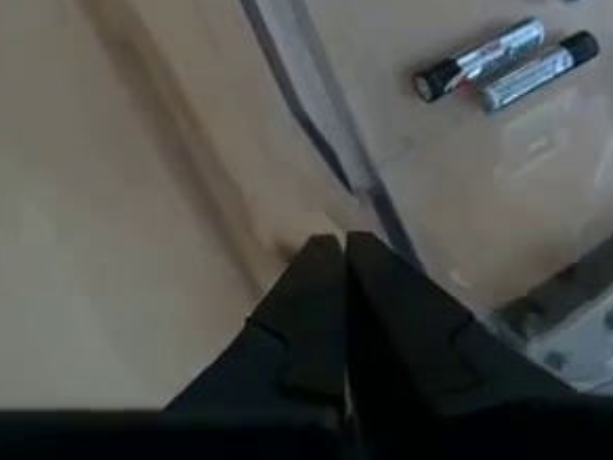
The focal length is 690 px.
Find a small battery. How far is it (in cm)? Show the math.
Pixel: (574, 51)
Endpoints: (483, 102), (594, 40)
Span in the image = sqrt((594 - 483)**2 + (102 - 40)**2) = 127 px
True span ~ 4.3 cm
Distance = focal length * true span / span in the image = 690 * 4.3 / 127 = 23.4 cm
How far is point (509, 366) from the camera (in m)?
0.063
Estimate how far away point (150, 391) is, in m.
0.197
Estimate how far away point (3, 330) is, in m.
0.182
